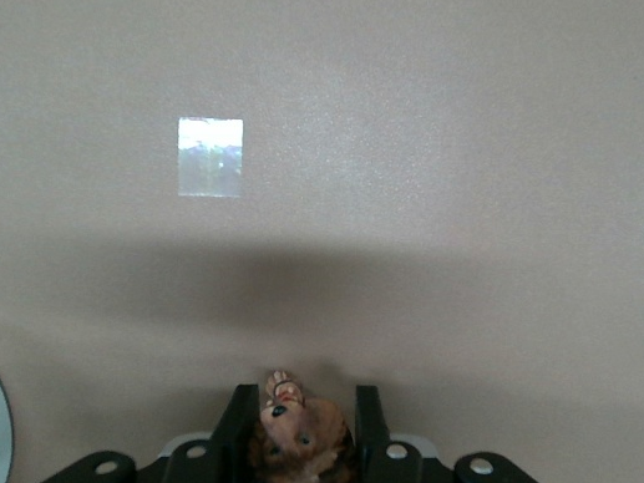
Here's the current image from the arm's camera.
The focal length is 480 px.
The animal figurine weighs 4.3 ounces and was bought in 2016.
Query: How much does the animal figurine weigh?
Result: The animal figurine weighs 4.3 ounces.
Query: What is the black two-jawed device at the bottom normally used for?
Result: It is used for gripping and holding objects.
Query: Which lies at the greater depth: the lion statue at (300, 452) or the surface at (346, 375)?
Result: The surface at (346, 375)
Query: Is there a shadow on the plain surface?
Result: Yes, a soft dark shadow stretches across the surface.
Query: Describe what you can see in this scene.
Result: A black gripper at the bottom of the view has a reddish-brown animal figurine between its jaws. Behind it is a plain greyish surface with a soft dark shadow across it and a shiny, square, see-through patch. Part of a pale bluish object with a curved edge shows at the lower left.
